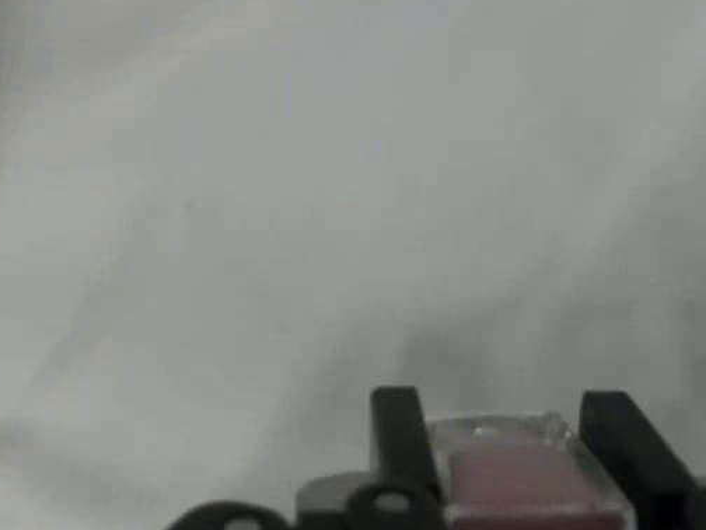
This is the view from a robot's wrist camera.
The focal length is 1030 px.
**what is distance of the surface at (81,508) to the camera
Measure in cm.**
22.4cm

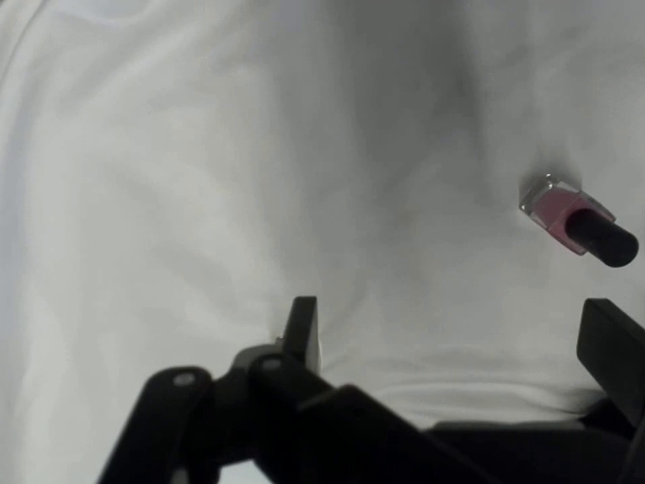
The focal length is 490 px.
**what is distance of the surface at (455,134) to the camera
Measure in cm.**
27.1cm

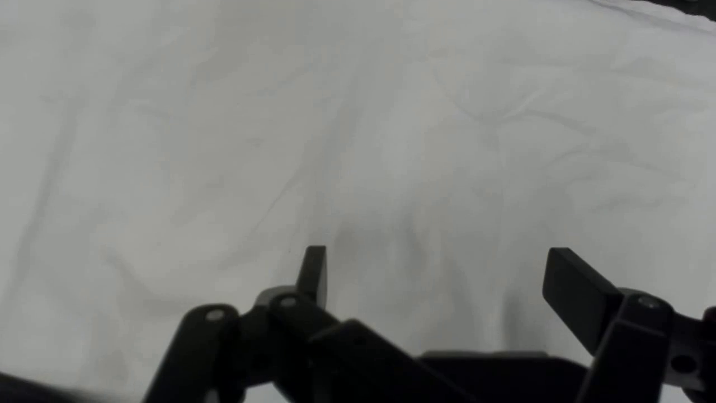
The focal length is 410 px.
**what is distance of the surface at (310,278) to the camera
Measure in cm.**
13.1cm

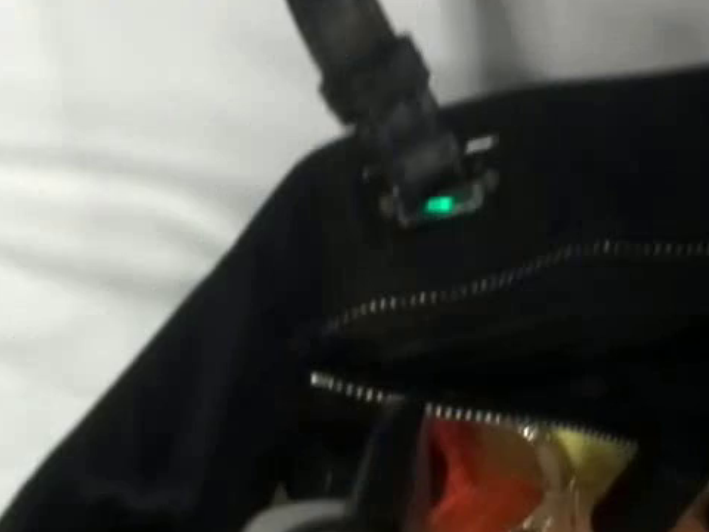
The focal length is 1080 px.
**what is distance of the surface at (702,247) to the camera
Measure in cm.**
21.4cm

